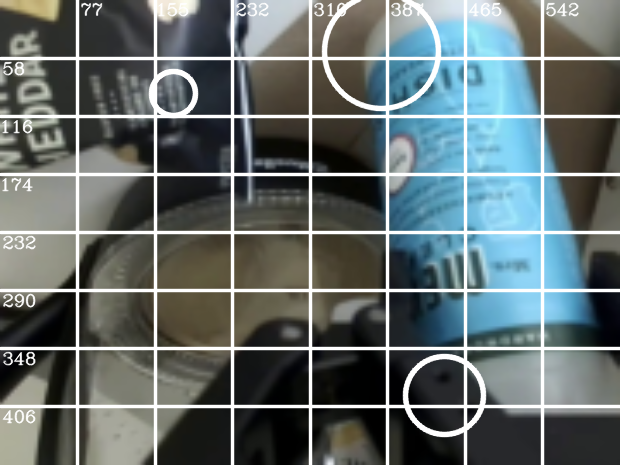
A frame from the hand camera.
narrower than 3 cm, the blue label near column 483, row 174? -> no
